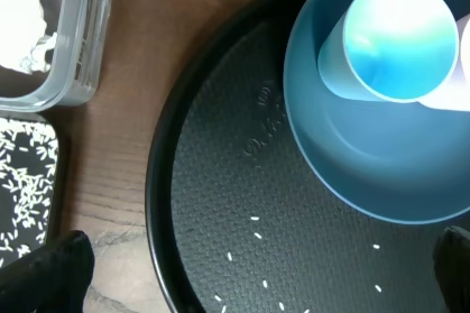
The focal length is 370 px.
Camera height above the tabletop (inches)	11
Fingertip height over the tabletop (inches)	8
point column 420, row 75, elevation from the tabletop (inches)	3
